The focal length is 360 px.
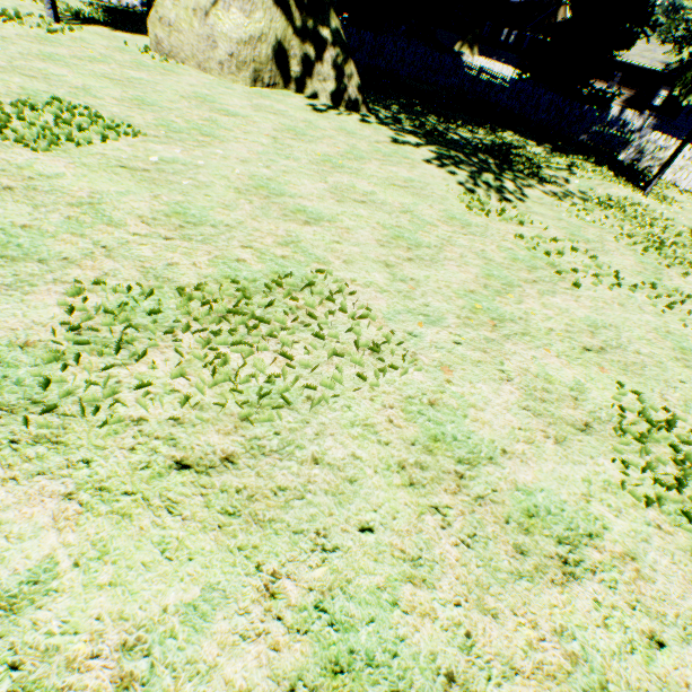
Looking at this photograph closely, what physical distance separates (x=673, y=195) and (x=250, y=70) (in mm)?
14156

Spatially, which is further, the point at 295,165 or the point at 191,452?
the point at 295,165

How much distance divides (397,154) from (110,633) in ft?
27.6

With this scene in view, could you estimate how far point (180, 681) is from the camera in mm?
1403

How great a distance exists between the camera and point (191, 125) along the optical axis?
584 cm

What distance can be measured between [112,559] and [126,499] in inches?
10.5

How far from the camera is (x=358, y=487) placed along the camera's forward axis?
215cm

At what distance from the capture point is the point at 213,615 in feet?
5.14

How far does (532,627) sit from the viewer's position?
1.85 m

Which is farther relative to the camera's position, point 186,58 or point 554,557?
point 186,58

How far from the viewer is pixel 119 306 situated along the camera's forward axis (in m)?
2.67

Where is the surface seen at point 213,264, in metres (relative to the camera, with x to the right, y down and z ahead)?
(-1.23, -0.76, 3.34)

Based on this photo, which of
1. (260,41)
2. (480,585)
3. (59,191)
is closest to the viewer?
(480,585)

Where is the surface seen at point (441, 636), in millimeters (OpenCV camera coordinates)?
(454, 1372, 1723)

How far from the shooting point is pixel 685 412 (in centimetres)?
350

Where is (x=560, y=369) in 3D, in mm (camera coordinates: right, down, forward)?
(2067, 225, 3503)

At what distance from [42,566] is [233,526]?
30.9 inches

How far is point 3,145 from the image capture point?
13.0 ft

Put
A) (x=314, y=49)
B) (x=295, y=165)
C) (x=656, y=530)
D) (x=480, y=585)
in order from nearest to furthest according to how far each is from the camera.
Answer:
(x=480, y=585), (x=656, y=530), (x=295, y=165), (x=314, y=49)

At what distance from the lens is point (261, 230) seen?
13.1 ft

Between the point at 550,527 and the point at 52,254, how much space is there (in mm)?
4166

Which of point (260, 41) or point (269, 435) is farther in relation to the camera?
point (260, 41)

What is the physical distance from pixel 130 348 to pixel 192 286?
0.82 meters
